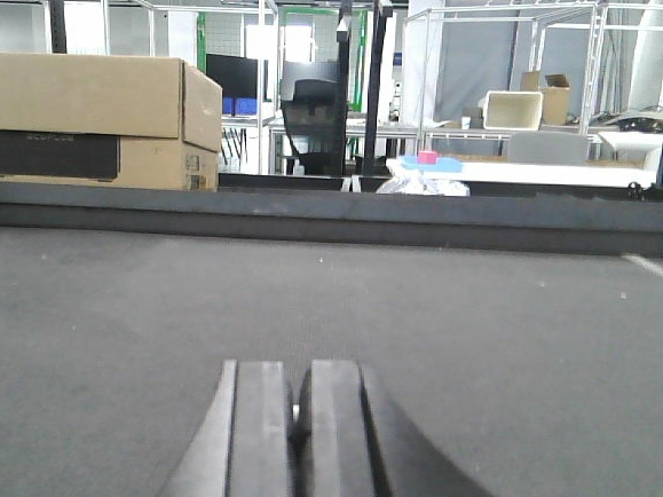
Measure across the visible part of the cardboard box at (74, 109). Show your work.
Actual span ≈ 21.0 cm
Endpoints: (73, 183), (76, 55)
Apparent span = √((76 − 73)² + (183 − 55)²) = 128 px
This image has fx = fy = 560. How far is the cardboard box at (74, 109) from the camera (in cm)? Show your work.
Distance = focal length × actual span / apparent span = 560 × 21.0 / 128 = 91.9 cm
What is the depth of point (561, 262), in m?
0.834
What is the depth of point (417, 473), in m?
0.082
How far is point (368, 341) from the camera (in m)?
0.557
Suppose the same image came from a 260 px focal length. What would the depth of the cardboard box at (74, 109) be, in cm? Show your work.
Distance = focal length × actual span / apparent span = 260 × 21.0 / 128 = 42.7 cm
